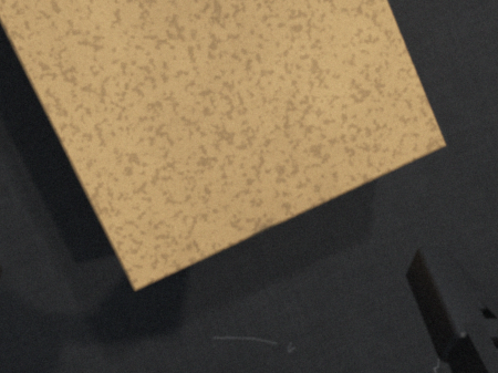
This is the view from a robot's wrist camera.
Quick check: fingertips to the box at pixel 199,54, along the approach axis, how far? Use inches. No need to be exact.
2 inches
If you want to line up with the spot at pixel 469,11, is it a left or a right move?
Right
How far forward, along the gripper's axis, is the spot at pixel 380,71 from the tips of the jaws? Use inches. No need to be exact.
2 inches
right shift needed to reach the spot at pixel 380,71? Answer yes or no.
Yes
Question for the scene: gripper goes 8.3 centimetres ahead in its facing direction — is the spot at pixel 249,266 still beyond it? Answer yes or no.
No
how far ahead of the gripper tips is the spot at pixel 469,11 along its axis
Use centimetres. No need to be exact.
11 centimetres
